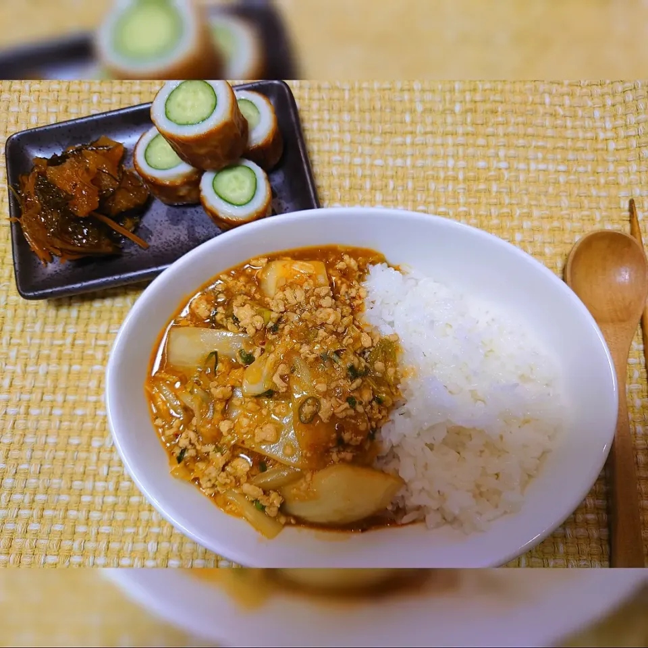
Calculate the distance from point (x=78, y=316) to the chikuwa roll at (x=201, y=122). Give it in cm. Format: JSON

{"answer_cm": 11.2}

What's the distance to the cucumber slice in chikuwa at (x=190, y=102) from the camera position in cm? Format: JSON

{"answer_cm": 35.7}

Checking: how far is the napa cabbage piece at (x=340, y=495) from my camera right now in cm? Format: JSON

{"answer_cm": 32.8}

